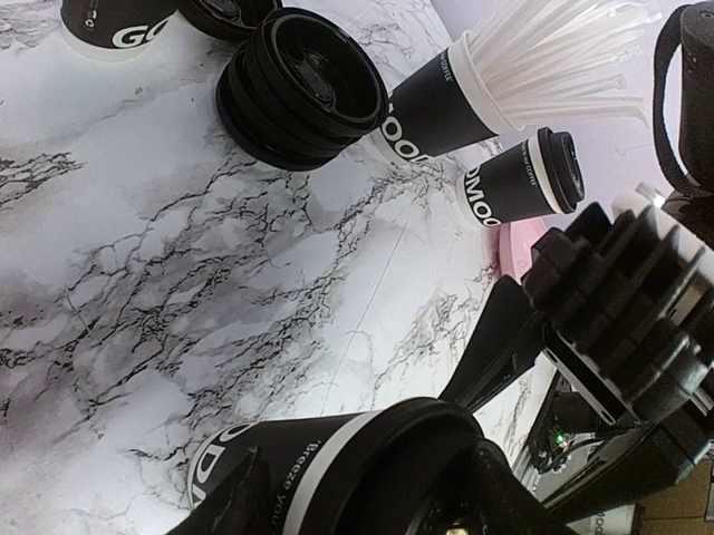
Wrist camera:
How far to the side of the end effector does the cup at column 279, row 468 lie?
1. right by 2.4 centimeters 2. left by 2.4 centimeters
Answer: 2
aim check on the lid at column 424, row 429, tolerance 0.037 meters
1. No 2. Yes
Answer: 2
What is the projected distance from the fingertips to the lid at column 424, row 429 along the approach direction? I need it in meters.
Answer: 0.006 meters.
